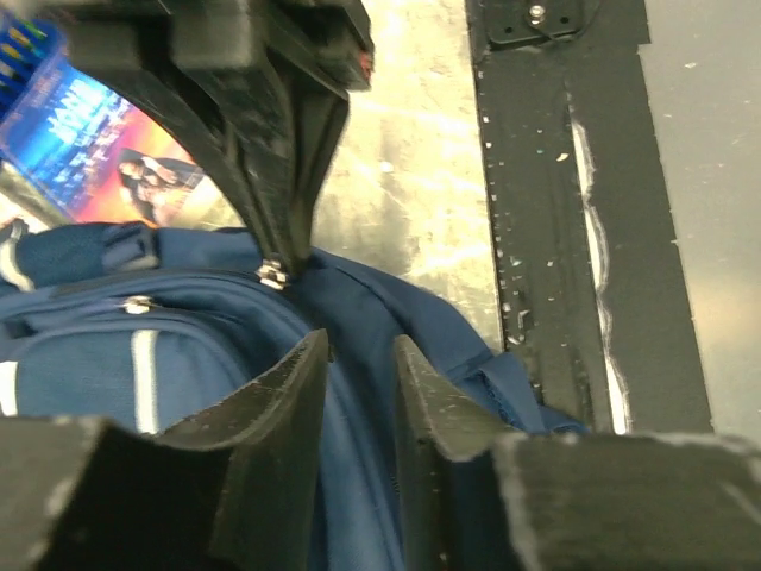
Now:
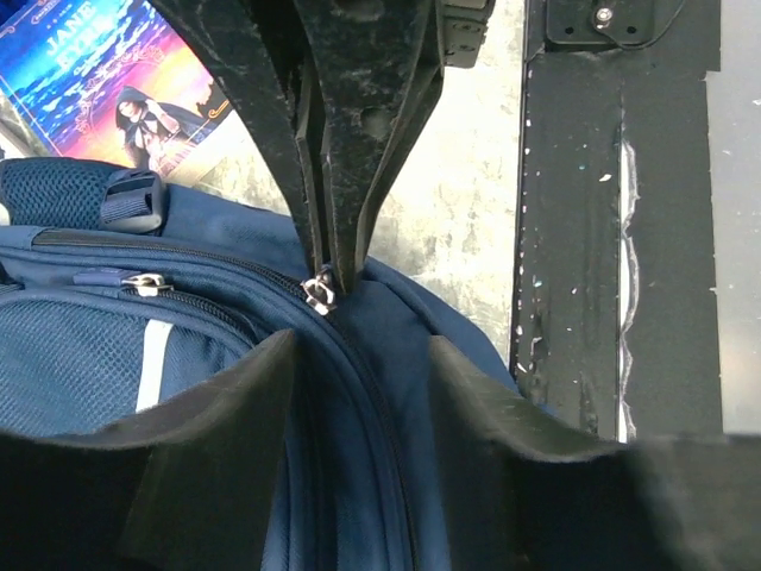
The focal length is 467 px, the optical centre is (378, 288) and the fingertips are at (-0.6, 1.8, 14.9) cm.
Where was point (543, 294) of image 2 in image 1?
[522, 271]
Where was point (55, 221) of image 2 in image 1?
[69, 278]
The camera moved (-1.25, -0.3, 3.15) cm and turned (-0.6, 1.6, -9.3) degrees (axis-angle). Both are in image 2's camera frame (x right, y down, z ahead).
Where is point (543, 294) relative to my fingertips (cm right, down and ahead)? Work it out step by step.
In image 1: (522, 271)
Lens distortion: small
With the camera's turn undone = (522, 271) rotated by (0.6, -1.6, 9.3) degrees = (509, 289)
Parallax in x = 509 - 543 = -34 px
Pixels from centre = 509 - 378 = 131 px
Depth = (focal length · move right - pixels from centre · move ahead) / parallax = (467 · (-1.25) - 131 · 3.15) / (-34) = (-583.75 - 412.65) / (-34) = -996.4 / (-34) = 29.3 cm
Right of the camera = (x - centre x) · depth / focal length = (543 - 378) · 29.3 / 467 = 10.4 cm
Down from the camera = (y - centre y) · depth / focal length = (294 - 288) · 29.3 / 467 = 0.4 cm
Offset = (right, down, depth) - fingertips = (10.4, 0.4, 29.3) - (-0.6, 1.8, 14.9) = (11.0, -1.4, 14.4) cm
Would the fingertips close on that exact spot? no
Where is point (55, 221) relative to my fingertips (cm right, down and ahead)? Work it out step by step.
In image 1: (69, 278)
Lens distortion: small
With the camera's turn undone = (69, 278) rotated by (0.6, -1.6, 9.3) degrees = (56, 221)
Parallax in x = 56 - 55 = 1 px, too small to triangulate
Depth by eye ≈ 23.2 cm
Right of the camera ≈ -16.3 cm
Down from the camera ≈ -3.4 cm
Offset = (right, down, depth) - fingertips = (-16.3, -3.4, 23.2) - (-0.6, 1.8, 14.9) = (-15.7, -5.2, 8.3) cm
Would the fingertips close on that exact spot? no
